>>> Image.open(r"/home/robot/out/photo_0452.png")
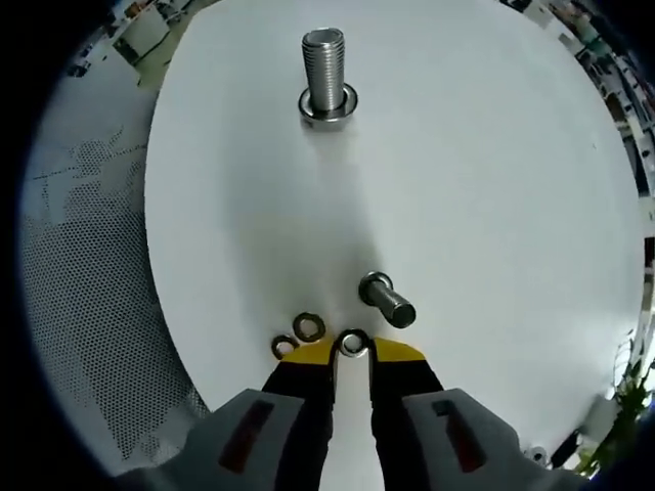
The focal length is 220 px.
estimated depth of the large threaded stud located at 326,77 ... 86 millimetres
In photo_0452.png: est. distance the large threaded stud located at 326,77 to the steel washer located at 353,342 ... 151 millimetres
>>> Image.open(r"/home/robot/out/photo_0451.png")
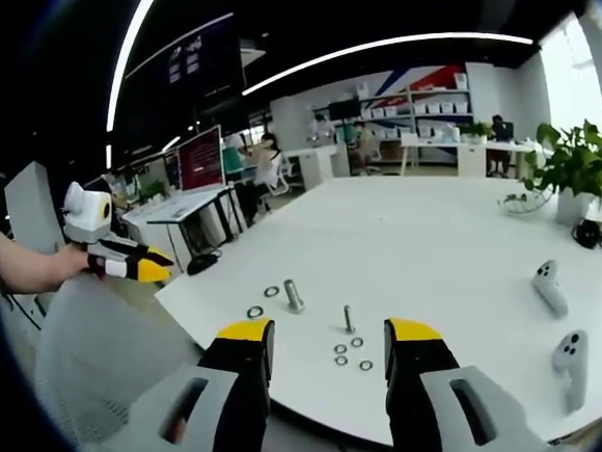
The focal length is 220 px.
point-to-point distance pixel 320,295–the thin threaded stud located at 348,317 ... 124 millimetres
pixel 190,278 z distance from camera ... 596 millimetres
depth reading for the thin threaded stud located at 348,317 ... 304 millimetres
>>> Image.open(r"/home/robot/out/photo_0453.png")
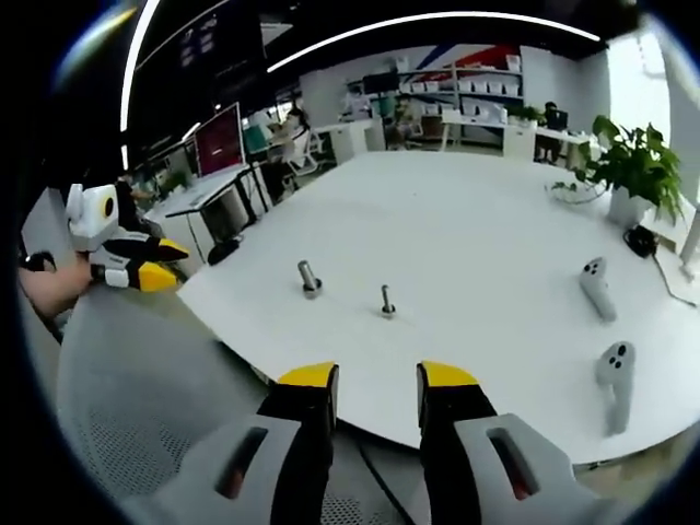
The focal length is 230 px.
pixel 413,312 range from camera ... 336 millimetres
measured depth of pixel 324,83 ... 4716 millimetres
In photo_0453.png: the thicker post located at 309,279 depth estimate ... 381 millimetres
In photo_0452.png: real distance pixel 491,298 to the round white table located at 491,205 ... 69 millimetres
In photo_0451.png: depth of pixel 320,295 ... 423 millimetres
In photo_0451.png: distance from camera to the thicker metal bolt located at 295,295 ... 388 millimetres
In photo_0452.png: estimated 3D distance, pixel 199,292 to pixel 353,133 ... 152 millimetres
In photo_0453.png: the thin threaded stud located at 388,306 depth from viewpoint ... 333 millimetres
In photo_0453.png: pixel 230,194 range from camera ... 2034 millimetres
